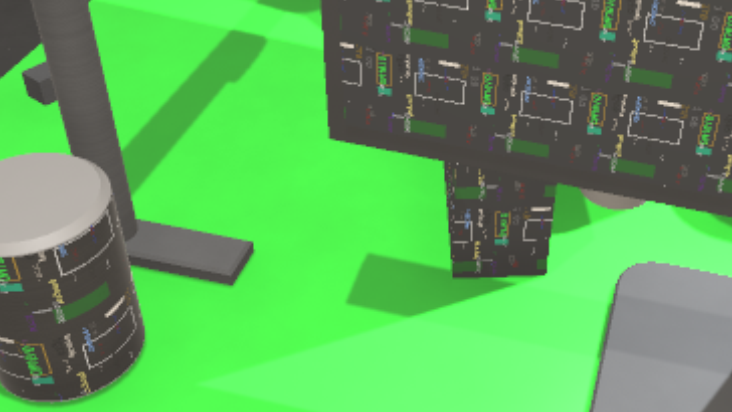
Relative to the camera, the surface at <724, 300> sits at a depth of 56 cm.
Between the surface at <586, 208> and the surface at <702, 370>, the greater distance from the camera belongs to the surface at <586, 208>.
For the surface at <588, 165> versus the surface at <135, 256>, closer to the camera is the surface at <588, 165>.
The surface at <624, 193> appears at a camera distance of 45 cm.
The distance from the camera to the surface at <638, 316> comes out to 55 cm.
